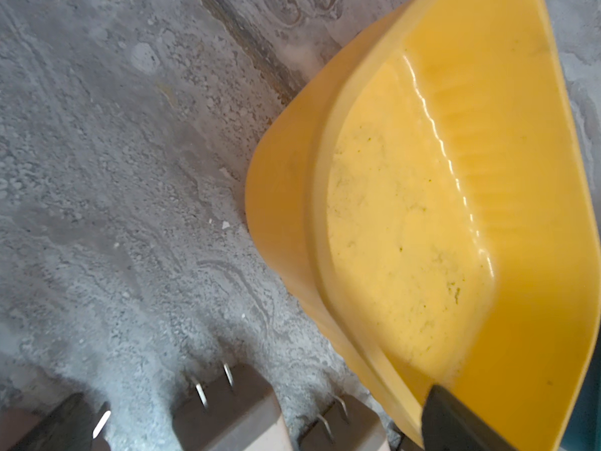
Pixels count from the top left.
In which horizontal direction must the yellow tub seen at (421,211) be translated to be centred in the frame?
left

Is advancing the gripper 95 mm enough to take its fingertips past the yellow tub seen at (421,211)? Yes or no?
no

